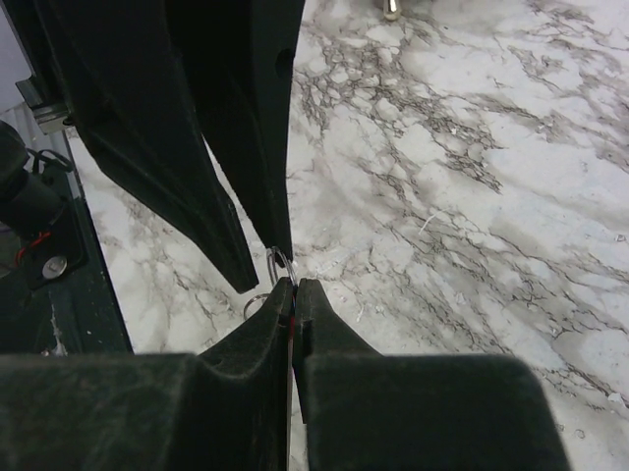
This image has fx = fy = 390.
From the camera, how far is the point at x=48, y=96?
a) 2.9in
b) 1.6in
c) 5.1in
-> c)
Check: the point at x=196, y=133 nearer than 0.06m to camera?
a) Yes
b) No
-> b)
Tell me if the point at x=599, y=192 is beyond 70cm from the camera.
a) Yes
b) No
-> b)
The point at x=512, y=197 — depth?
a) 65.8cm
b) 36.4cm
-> b)
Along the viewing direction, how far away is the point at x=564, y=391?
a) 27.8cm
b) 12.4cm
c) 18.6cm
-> a)
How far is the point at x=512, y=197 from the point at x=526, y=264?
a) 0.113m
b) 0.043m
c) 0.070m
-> c)
